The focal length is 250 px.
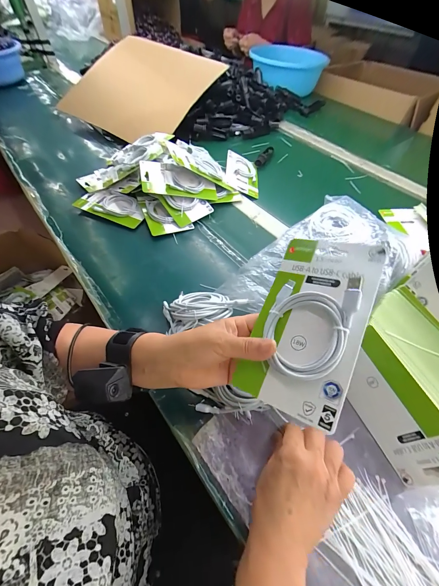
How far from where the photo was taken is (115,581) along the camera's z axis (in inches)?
9.29

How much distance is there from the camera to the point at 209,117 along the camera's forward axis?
2.768 ft

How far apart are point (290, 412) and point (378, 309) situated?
0.234 meters

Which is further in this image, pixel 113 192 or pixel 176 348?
pixel 113 192

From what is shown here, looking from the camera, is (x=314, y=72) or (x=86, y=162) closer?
(x=86, y=162)

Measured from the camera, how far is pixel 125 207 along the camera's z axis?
0.618 metres

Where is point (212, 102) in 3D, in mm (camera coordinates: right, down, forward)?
(-21, -610, 802)

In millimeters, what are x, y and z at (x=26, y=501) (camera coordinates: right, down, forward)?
(-133, 143, 172)

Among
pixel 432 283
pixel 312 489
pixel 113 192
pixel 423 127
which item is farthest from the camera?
pixel 423 127

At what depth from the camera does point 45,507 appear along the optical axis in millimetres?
180

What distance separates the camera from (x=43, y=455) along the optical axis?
0.187 metres

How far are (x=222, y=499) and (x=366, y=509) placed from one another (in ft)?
0.556

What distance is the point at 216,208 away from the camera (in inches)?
24.53

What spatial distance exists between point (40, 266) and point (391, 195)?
126.2 cm

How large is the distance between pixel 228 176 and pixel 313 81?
0.775 meters

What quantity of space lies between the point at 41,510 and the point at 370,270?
32.9cm

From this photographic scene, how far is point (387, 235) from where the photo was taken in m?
0.415

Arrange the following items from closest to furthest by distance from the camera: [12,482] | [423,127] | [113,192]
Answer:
[12,482]
[113,192]
[423,127]

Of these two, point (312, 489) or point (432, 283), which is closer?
point (312, 489)

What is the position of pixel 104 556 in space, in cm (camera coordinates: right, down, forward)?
(-8.7, 19.7, 18.7)

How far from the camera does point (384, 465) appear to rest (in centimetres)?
32.6

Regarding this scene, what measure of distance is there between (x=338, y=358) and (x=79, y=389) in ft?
0.853

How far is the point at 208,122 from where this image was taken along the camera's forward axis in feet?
2.747
